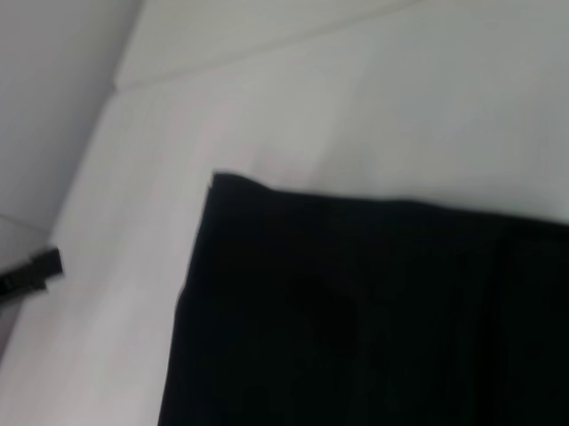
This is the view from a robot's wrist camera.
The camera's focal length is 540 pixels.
The spot at (294,239): more than 90 centimetres from the lens or not?
(A) Yes
(B) No
B

In this picture, how far from the camera is the spot at (417,193)?
(A) 4.6 centimetres
(B) 16.9 centimetres
(C) 32.4 centimetres
(D) 8.8 centimetres
C

How far is the spot at (417,193) away from the spot at (229,138)?
(A) 12.5 centimetres
(B) 23.0 centimetres
(C) 6.8 centimetres
(D) 42.2 centimetres
B

what depth is the spot at (322,73) at
(A) 95.7 centimetres
(B) 456.0 centimetres
(C) 43.8 centimetres
(D) 208.9 centimetres
C

